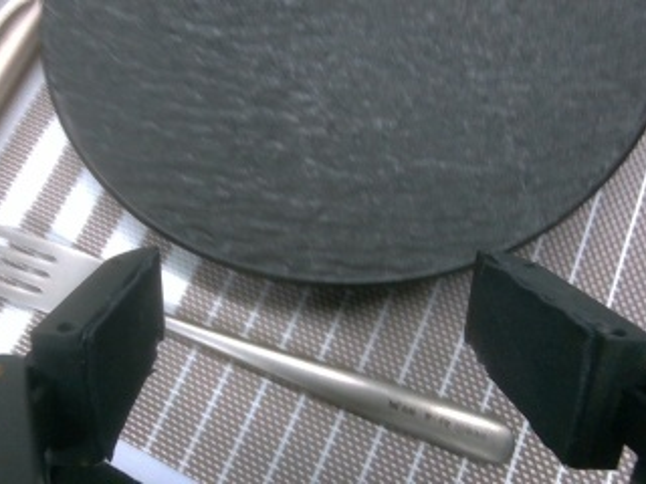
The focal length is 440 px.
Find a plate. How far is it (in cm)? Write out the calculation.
Pixel: (352, 130)
Opposite edges: (73, 142), (634, 142)
Apparent span = 634 - 73 = 561 px
True span ~ 16.9 cm
Depth = focal length * true span / apparent span = 440 * 16.9 / 561 = 13.3 cm
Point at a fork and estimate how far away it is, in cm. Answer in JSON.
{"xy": [299, 372], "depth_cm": 13.7}
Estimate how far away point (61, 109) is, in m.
0.144
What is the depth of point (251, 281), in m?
0.147
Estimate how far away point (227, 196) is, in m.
0.138
